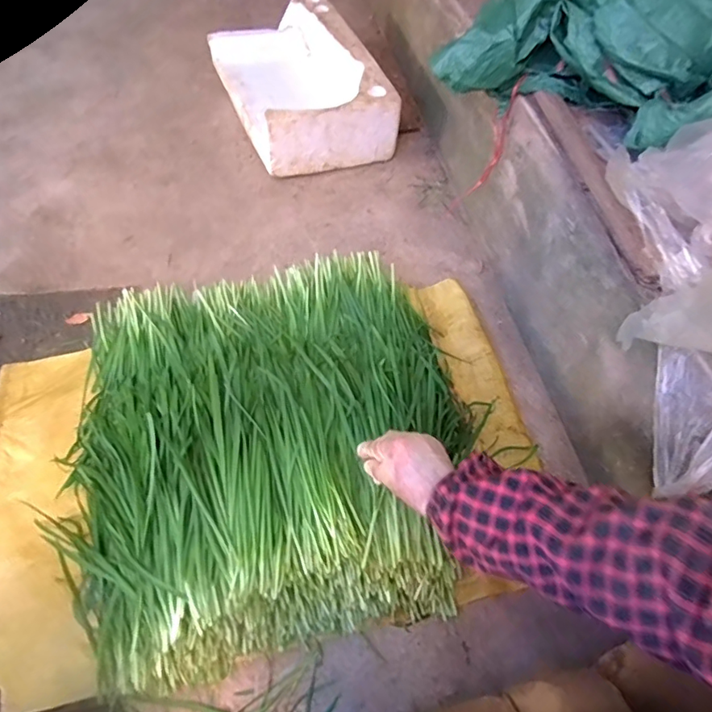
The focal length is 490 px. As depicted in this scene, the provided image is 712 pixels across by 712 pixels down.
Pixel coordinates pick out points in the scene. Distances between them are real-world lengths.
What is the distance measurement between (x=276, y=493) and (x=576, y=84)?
806mm

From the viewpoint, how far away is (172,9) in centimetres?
176.4

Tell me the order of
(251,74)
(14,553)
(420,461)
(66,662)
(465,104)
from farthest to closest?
(251,74), (465,104), (14,553), (66,662), (420,461)

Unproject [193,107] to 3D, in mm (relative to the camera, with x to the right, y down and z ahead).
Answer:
(-466, -715, 1412)

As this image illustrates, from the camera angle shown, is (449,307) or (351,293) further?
(449,307)

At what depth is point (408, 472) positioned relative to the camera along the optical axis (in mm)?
528

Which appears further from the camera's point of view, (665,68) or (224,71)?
(224,71)

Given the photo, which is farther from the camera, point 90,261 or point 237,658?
point 90,261

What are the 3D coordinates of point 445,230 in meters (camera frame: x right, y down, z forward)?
(0.213, -0.300, 1.168)

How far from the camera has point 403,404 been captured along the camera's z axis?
720 mm

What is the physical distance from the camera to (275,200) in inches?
47.07

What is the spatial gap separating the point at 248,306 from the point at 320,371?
7.71 inches

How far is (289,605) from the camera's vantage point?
1.997 ft

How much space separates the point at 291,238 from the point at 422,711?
903mm

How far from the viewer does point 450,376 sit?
931 millimetres

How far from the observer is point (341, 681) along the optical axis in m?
0.67

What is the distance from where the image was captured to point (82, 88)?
4.659 feet

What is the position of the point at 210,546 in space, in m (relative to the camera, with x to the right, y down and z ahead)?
(-0.174, 0.228, 0.596)

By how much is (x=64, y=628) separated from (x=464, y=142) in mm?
1193

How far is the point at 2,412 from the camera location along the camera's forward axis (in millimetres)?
880

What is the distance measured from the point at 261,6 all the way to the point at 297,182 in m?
1.01

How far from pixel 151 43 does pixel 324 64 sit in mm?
709

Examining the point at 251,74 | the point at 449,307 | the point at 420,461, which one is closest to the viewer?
the point at 420,461
